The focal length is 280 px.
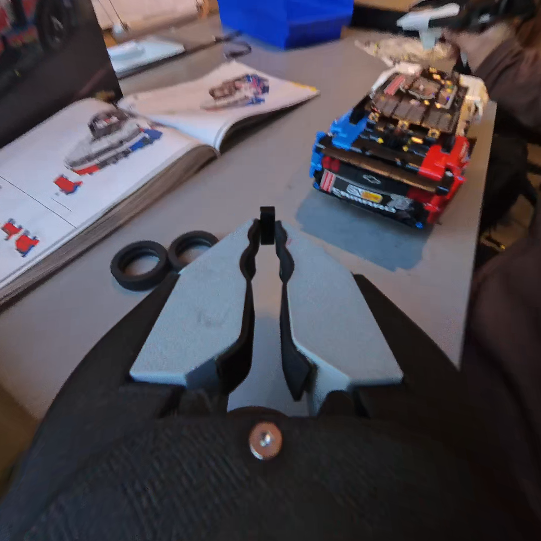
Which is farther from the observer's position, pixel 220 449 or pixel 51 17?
pixel 51 17

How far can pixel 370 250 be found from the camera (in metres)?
0.249

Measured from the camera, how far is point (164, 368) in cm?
6.8

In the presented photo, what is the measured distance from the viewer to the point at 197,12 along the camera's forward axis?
499mm

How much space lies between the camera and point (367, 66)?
0.527 m

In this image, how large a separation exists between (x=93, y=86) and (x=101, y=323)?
0.349 m

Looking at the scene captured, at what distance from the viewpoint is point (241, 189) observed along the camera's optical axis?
0.294 meters

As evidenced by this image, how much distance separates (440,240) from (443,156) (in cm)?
7.8

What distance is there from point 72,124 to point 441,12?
0.584m

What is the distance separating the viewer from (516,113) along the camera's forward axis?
1.466ft

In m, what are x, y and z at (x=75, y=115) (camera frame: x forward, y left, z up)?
(0.319, 0.237, 0.190)

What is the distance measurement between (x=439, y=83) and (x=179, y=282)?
317mm

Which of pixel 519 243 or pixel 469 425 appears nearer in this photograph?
pixel 469 425

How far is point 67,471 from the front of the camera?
0.171 feet

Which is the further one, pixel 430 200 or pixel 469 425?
pixel 430 200

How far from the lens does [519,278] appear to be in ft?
0.757

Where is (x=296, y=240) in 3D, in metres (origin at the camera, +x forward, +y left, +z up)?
(0.113, -0.010, 0.013)

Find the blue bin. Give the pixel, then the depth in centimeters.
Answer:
(283, 13), 52.1 centimeters
